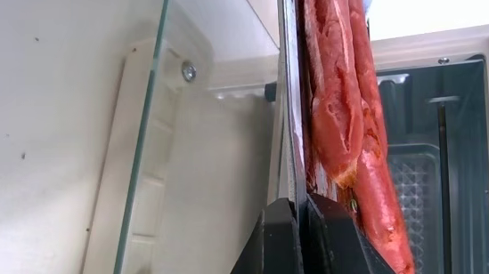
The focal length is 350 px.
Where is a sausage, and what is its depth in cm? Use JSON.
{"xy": [336, 109], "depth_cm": 10.0}
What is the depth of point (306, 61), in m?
0.105
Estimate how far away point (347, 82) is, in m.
0.101
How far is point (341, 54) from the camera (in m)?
0.103
